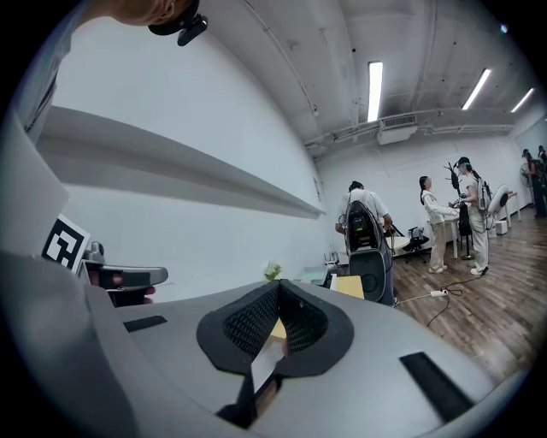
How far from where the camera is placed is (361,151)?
107.60 inches

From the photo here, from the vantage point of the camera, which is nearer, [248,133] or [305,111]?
[248,133]

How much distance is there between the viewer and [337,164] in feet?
10.032

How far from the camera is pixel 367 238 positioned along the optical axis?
3.407 ft

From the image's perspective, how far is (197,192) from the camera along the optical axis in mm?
556

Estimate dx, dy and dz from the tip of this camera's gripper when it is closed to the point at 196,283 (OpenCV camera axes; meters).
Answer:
(-0.338, 0.228, 0.356)

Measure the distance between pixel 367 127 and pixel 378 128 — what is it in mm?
294

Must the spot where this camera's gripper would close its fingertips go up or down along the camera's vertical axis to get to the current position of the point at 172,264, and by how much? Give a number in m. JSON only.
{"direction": "down", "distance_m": 0.128}

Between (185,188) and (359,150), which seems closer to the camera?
(185,188)

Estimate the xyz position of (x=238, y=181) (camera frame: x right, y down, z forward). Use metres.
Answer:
(-0.241, -0.220, 0.761)

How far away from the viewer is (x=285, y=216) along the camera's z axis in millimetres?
1343

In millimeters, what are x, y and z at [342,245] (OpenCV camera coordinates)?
(1571, 664, 2892)

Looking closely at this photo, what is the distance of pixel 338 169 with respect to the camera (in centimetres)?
304.7

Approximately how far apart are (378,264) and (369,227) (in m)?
0.334

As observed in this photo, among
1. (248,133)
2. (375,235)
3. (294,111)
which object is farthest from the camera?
(294,111)

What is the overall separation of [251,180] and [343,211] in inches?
38.69

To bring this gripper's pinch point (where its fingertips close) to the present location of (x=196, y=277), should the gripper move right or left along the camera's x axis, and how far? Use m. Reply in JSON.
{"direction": "left", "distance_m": 0.338}

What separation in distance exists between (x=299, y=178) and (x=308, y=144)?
5.164 ft

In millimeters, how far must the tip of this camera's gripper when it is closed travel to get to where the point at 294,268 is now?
1288

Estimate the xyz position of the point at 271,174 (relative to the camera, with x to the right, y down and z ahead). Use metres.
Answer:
(-0.042, -0.318, 0.915)

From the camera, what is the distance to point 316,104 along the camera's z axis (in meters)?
1.744

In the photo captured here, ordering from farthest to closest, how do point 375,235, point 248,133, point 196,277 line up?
point 375,235
point 248,133
point 196,277

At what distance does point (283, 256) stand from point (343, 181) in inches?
107.73

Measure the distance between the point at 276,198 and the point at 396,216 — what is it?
9.470 ft

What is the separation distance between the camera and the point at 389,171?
7.836 ft

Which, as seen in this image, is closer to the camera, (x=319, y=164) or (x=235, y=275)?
(x=235, y=275)

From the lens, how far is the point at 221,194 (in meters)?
0.688
